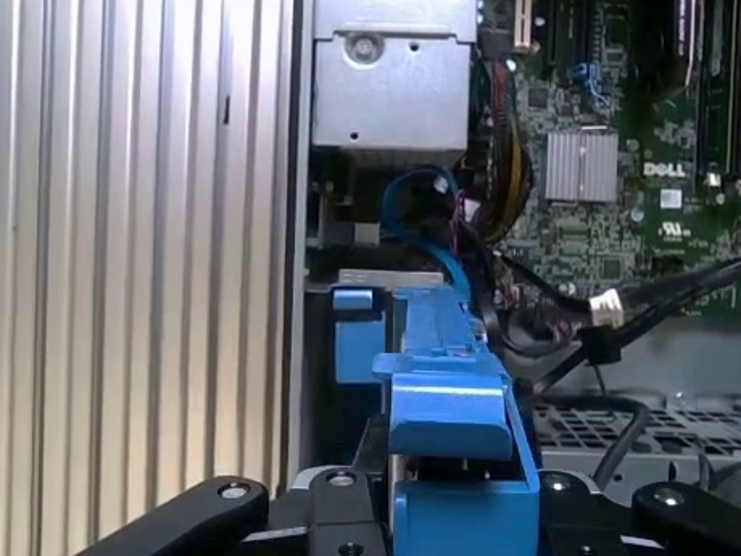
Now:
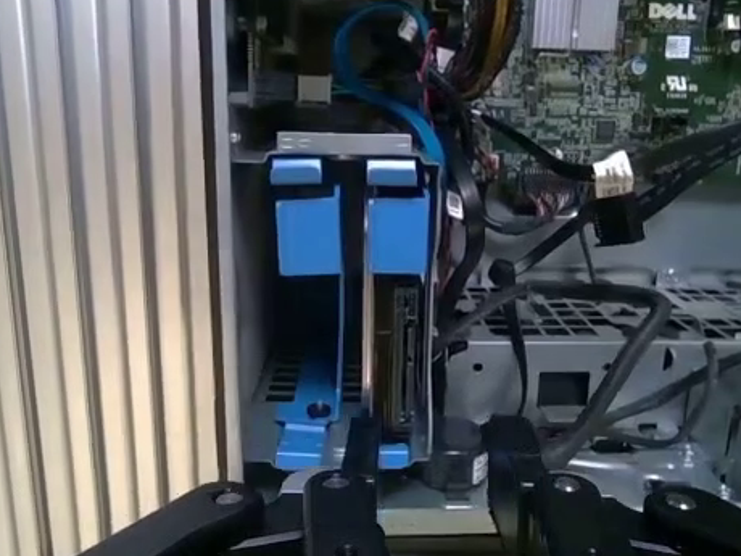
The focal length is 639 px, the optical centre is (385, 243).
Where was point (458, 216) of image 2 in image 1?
[482, 339]
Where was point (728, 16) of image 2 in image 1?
[711, 175]
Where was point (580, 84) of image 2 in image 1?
[588, 229]
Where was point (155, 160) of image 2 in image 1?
[226, 285]
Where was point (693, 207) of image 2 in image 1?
[697, 336]
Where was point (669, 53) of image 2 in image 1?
[663, 204]
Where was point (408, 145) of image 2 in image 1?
[440, 281]
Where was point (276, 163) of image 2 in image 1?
[337, 293]
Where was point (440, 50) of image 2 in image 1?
[468, 203]
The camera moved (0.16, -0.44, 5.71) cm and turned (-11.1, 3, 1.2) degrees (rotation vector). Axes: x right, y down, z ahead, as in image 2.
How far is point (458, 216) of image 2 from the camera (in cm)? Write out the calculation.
In image 1: (482, 339)
Lens distortion: small
Corrected for the turn = (482, 339) rotated by (11.1, -3, -1.2) degrees = (448, 213)
Shift in x = 448 − 458 = -10 px
Pixels from centre = 448 − 385 = 63 px
Depth = (focal length × move right − pixels from centre × move ahead) ÷ shift = (639 × 0.16 − 63 × 5.71) ÷ (-10) = (102.24 − 359.73) ÷ (-10) = -257.49 ÷ (-10) = 25.7 cm
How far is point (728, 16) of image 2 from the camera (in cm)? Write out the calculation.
In image 1: (711, 175)
Lens distortion: small
Corrected for the turn = (711, 175) rotated by (11.1, -3, -1.2) degrees = (679, 42)
Shift in x = 679 − 728 = -49 px
Pixels from centre = 679 − 385 = 294 px
Depth = (focal length × move right − pixels from centre × move ahead) ÷ shift = (639 × 0.16 − 294 × 5.71) ÷ (-49) = (102.24 − 1678.74) ÷ (-49) = -1576.5 ÷ (-49) = 32.2 cm
